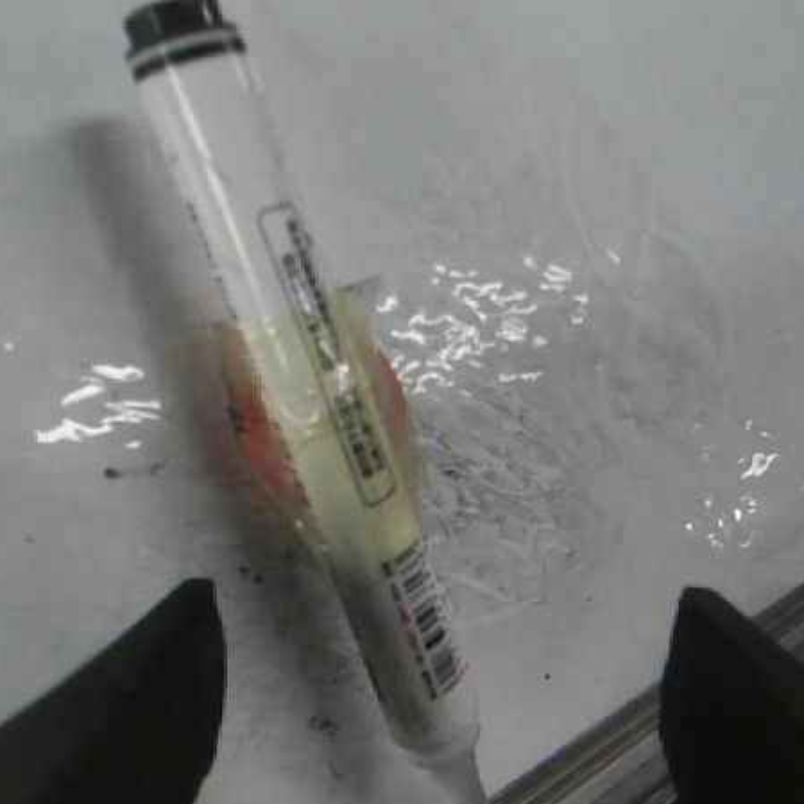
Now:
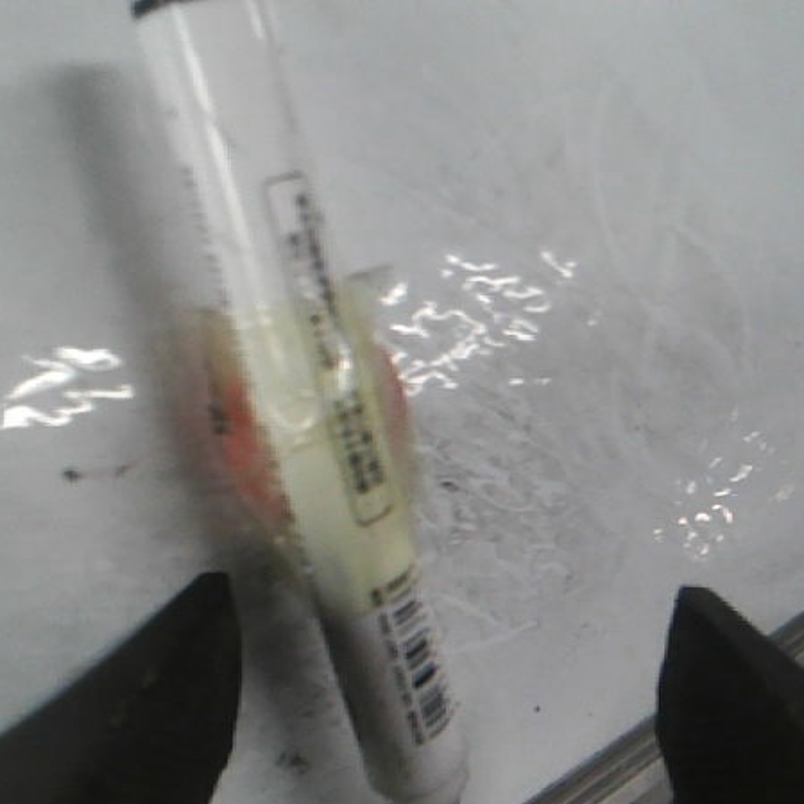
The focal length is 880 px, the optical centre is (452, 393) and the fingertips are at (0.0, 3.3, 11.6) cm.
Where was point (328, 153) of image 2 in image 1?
[316, 180]
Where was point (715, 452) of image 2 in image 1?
[704, 435]
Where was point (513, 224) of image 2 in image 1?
[493, 234]
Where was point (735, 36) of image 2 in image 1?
[694, 47]
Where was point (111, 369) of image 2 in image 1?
[140, 380]
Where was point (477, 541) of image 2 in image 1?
[481, 523]
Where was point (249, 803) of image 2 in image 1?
[285, 762]
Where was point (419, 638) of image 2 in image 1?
[428, 604]
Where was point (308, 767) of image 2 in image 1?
[337, 729]
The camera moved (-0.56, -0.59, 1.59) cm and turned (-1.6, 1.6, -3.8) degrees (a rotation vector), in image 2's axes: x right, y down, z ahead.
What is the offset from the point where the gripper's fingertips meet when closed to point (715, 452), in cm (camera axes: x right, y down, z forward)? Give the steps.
Match in image 1: (704, 435)
Lens distortion: small
With the camera's turn undone = (704, 435) rotated by (1.6, -1.6, 3.8) degrees = (675, 426)
Parallax in x = 675 - 715 = -40 px
Pixels from centre = 675 - 452 = 223 px
Depth = (focal length · move right - pixels from centre · move ahead) / parallax = (880 · (-0.56) - 223 · 1.59) / (-40) = (-492.8 - 354.57) / (-40) = -847.37 / (-40) = 21.2 cm
Right of the camera = (x - centre x) · depth / focal length = (715 - 452) · 21.2 / 880 = 6.3 cm
Down from the camera = (y - centre y) · depth / focal length = (452 - 393) · 21.2 / 880 = 1.4 cm
From the fingertips = (right, down, depth) - fingertips = (6.3, 1.4, 21.2) - (0.0, 3.3, 11.6) = (6.3, -1.9, 9.6) cm
Would the fingertips close on that exact spot? no
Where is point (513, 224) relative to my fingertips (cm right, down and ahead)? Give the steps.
Match in image 1: (493, 234)
Lens distortion: small
With the camera's turn undone = (493, 234) rotated by (1.6, -1.6, 3.8) degrees = (480, 211)
Parallax in x = 480 - 513 = -33 px
Pixels from centre = 480 - 452 = 28 px
Depth = (focal length · move right - pixels from centre · move ahead) / parallax = (880 · (-0.56) - 28 · 1.59) / (-33) = (-492.8 - 44.52) / (-33) = -537.32 / (-33) = 16.3 cm
Right of the camera = (x - centre x) · depth / focal length = (513 - 452) · 16.3 / 880 = 1.1 cm
Down from the camera = (y - centre y) · depth / focal length = (224 - 393) · 16.3 / 880 = -3.1 cm
From the fingertips = (right, down, depth) - fingertips = (1.1, -3.1, 16.3) - (0.0, 3.3, 11.6) = (1.1, -6.4, 4.7) cm
Would the fingertips close on that exact spot? no
